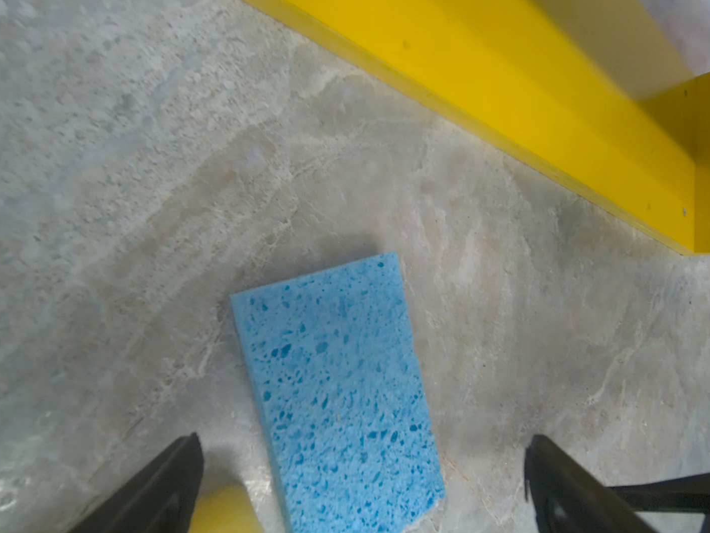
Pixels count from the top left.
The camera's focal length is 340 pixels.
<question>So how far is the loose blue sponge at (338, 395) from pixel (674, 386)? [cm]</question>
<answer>About 41.3cm apart.</answer>
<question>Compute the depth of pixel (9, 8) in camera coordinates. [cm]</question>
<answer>The depth is 11.0cm.</answer>
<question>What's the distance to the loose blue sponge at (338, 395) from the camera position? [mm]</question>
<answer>It's about 144mm away.</answer>
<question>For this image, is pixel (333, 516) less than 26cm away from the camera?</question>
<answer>Yep</answer>
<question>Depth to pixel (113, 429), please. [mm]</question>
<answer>The depth is 120mm.</answer>
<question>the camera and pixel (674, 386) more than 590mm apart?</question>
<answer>Nope</answer>
